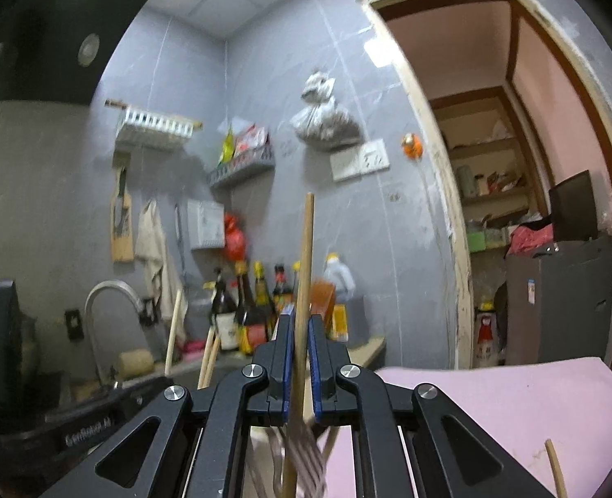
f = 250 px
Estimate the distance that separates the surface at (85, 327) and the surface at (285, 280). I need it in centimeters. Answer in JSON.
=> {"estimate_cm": 62.8}
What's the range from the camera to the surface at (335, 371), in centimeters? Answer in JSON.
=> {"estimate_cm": 7.8}
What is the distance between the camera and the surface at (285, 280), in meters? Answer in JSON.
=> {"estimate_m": 0.807}
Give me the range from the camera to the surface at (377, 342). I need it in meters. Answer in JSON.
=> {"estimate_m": 0.627}
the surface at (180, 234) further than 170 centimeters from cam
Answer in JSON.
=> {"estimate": false}
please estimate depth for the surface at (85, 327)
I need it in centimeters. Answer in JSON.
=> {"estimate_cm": 43.7}
